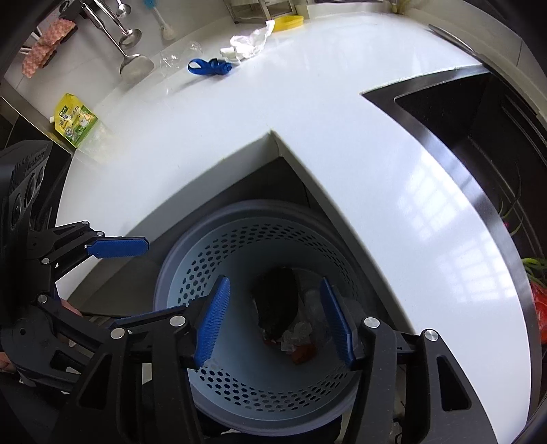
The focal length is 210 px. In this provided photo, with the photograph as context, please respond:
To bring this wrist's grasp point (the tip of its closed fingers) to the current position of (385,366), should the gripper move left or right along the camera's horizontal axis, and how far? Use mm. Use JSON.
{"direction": "right", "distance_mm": 35}

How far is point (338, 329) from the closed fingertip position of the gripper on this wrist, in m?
0.06

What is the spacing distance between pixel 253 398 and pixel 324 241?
22.3 centimetres

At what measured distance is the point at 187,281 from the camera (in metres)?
0.27

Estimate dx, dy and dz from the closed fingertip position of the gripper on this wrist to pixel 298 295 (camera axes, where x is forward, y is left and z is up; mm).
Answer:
(270, -45, -87)

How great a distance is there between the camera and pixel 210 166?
6.65 inches

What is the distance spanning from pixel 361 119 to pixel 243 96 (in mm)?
130

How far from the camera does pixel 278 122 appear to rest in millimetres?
166

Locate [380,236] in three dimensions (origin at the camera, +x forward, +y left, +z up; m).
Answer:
(0.114, -0.063, -0.002)

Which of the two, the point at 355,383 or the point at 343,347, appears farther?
the point at 355,383

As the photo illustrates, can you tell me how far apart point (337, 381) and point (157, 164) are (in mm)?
311

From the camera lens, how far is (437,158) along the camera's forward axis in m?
0.12

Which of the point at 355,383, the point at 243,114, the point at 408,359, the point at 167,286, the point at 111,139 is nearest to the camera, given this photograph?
the point at 408,359

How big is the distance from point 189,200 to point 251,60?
232 mm

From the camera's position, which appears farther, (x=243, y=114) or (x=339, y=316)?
(x=243, y=114)

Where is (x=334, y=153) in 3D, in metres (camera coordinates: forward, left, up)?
(0.141, -0.044, 0.058)

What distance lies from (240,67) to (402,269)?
310 mm

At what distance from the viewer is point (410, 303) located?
9.7cm

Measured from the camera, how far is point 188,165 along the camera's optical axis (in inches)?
7.01

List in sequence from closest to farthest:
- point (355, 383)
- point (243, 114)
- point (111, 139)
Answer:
point (355, 383) → point (243, 114) → point (111, 139)

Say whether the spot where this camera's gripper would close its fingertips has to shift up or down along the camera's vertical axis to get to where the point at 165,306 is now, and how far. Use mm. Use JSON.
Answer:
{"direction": "down", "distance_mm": 58}

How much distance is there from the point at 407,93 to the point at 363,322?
213mm

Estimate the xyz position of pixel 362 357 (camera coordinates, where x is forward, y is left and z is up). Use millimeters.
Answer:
(62, -32, -46)

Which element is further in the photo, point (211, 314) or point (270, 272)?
point (270, 272)

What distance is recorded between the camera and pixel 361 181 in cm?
12.9

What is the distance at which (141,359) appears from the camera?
60 millimetres

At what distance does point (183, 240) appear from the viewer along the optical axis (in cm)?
23.2
